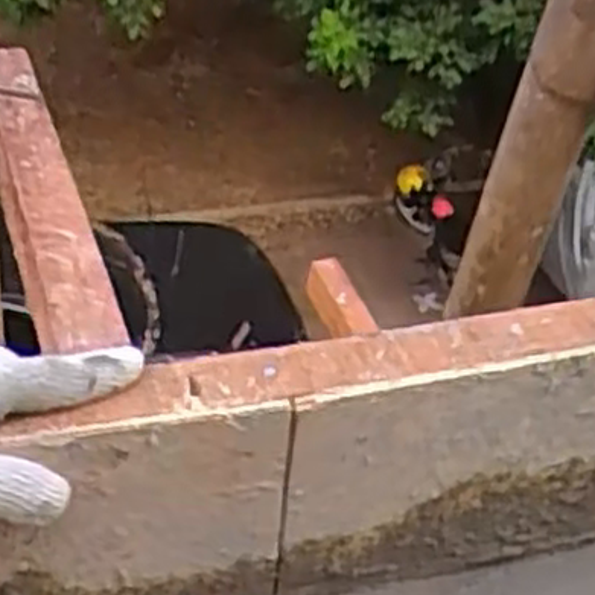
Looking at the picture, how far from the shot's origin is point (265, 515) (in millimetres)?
600

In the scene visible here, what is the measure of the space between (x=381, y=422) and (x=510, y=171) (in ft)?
1.495

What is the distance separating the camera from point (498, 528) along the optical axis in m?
0.674

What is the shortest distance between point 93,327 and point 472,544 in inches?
10.22

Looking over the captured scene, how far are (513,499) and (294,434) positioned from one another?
0.547ft

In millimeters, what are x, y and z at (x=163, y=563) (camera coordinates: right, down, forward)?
(-71, 142, 600)

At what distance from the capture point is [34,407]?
527 millimetres

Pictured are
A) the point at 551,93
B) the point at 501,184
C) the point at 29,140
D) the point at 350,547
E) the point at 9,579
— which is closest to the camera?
the point at 9,579

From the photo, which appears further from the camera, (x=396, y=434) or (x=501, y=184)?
(x=501, y=184)

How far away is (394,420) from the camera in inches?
23.19

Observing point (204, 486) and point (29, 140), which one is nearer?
point (204, 486)

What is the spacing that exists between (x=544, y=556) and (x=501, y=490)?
7.7cm

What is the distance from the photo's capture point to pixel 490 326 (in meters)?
0.619

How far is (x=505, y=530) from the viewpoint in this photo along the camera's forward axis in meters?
0.677

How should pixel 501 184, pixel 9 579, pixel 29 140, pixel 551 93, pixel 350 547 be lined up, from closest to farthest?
pixel 9 579, pixel 350 547, pixel 29 140, pixel 551 93, pixel 501 184

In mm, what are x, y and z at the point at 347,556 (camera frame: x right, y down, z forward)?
(28, 147, 641)

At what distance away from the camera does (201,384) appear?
1.860 ft

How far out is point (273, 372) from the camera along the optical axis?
574mm

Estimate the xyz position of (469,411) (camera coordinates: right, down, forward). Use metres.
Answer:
(0.091, 0.060, 0.600)

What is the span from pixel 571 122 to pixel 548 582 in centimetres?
37.7

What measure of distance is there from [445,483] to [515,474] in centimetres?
4.5

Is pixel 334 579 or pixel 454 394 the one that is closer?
pixel 454 394

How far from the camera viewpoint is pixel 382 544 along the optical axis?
2.116 ft
